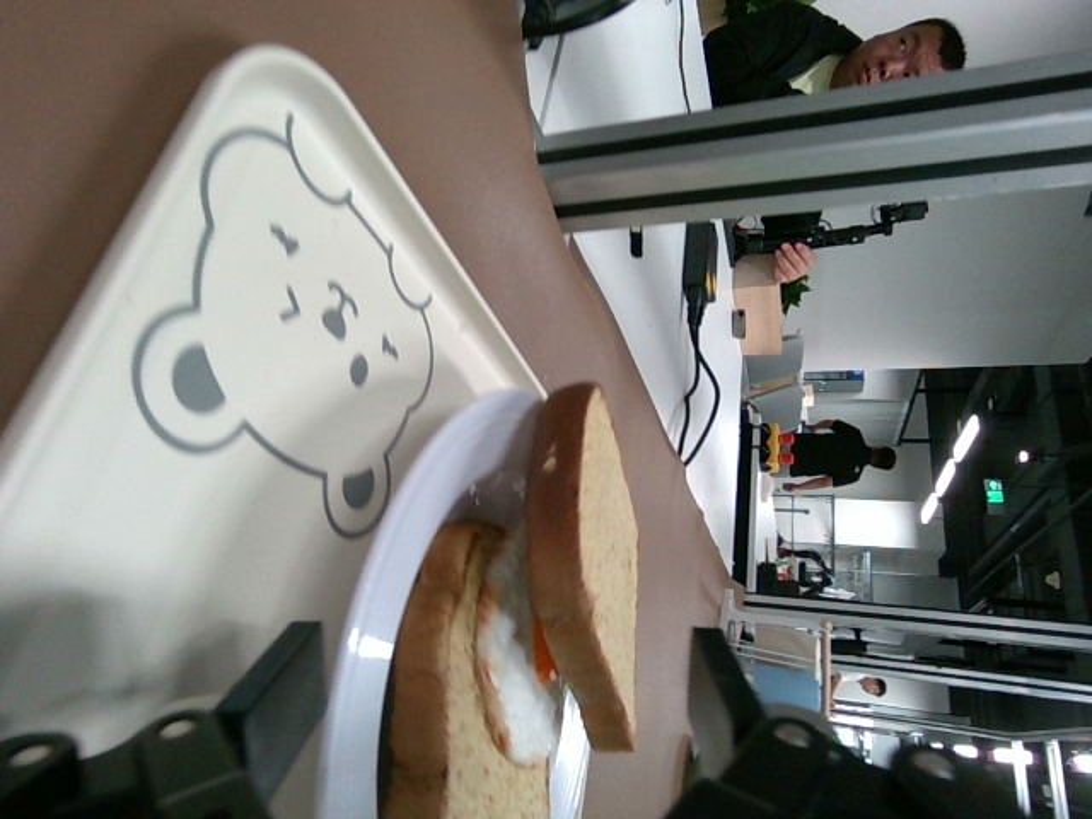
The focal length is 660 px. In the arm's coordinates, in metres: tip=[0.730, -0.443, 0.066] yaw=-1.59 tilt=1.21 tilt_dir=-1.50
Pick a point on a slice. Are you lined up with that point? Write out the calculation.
Slice: pixel (582, 524)
Spot straight below the gripper: (383, 650)
Gap right in the image ≈ 0.067 m
Gap up in the image ≈ 0.025 m
Image right, in the arm's axes = (cos(yaw), sin(yaw)) = (cos(-1.59), sin(-1.59)) = (-0.019, -1.000)
Image up, in the arm's axes = (-sin(yaw), cos(yaw)) = (1.000, -0.019)
Move = gap right × image right + gap up × image up = 0.067 × (-0.019, -1.000) + 0.025 × (1.000, -0.019) = (0.024, -0.067) m
New position = tip + move = (0.730, -0.443) + (0.024, -0.067) = (0.754, -0.510) m
Length of the move = √(0.024² + (-0.067)²) = 0.071 m
Lined up (within 0.02 m)? 0.071 ≥ 0.02, so no
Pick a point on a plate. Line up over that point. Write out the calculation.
Plate: pixel (468, 473)
Spot straight below the gripper: (383, 650)
Gap right in the image ≈ 0.050 m
Gap up in the image ≈ 0.044 m
Image right, in the arm's axes = (cos(yaw), sin(yaw)) = (cos(-1.59), sin(-1.59)) = (-0.019, -1.000)
Image up, in the arm's axes = (-sin(yaw), cos(yaw)) = (1.000, -0.019)
Move = gap right × image right + gap up × image up = 0.050 × (-0.019, -1.000) + 0.044 × (1.000, -0.019) = (0.043, -0.051) m
New position = tip + move = (0.730, -0.443) + (0.043, -0.051) = (0.773, -0.494) m
Length of the move = √(0.043² + (-0.051)²) = 0.067 m
Already lined up (within 0.02 m)? 0.067 ≥ 0.02, so no
